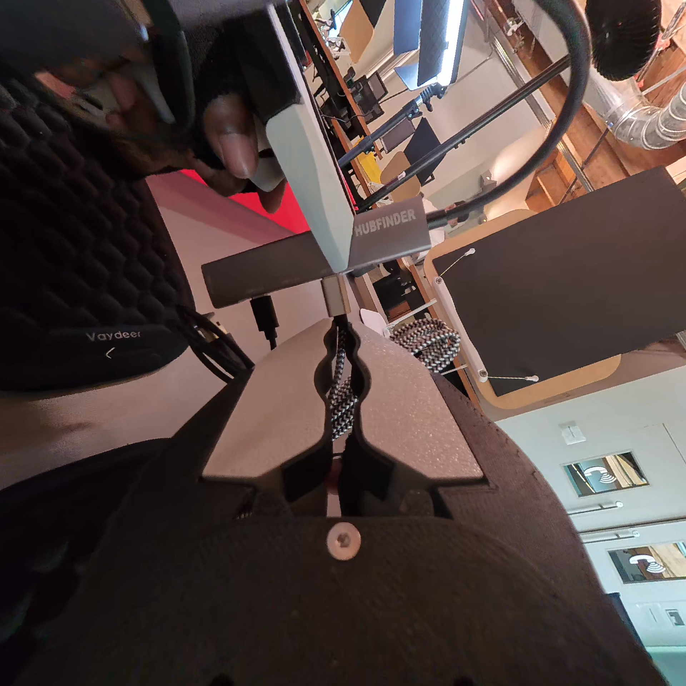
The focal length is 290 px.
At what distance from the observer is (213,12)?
7.8 cm

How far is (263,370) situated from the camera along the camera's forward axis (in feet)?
0.312

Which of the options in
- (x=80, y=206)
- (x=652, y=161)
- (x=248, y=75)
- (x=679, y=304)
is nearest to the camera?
(x=248, y=75)

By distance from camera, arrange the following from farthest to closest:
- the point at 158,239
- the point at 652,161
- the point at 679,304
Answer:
1. the point at 652,161
2. the point at 679,304
3. the point at 158,239

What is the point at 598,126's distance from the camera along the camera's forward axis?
11.184 feet

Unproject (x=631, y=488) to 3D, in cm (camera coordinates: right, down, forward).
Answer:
(369.3, 186.6, 367.9)

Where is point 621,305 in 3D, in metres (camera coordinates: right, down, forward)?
(0.482, -0.065, 0.498)

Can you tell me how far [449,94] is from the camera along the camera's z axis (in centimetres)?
453.6

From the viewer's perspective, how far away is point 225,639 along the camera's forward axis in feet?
0.130

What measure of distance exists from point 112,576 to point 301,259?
11.3 centimetres

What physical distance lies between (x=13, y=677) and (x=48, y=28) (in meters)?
0.173

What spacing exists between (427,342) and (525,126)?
5620 mm

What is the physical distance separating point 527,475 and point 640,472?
17.741 feet

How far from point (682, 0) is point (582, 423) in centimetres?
406.8

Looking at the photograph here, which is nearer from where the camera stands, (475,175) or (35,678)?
(35,678)

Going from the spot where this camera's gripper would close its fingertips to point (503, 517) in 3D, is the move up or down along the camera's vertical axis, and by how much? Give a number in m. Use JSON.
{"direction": "down", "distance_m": 0.043}

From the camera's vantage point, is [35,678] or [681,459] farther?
[681,459]

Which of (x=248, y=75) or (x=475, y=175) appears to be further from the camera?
(x=475, y=175)

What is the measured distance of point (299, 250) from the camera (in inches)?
5.02

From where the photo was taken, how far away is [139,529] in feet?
0.179

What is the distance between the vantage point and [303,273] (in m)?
0.130

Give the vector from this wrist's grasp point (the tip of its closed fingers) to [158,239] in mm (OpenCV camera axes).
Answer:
(-126, -63, 52)

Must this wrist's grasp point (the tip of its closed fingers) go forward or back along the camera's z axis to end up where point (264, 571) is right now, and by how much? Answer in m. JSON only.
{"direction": "back", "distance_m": 0.099}

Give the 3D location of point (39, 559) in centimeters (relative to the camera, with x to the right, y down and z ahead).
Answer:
(-10.3, 7.4, 9.8)

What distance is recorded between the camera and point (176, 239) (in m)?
0.237

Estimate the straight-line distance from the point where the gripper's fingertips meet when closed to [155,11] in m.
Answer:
0.115

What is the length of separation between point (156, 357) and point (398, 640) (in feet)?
0.579
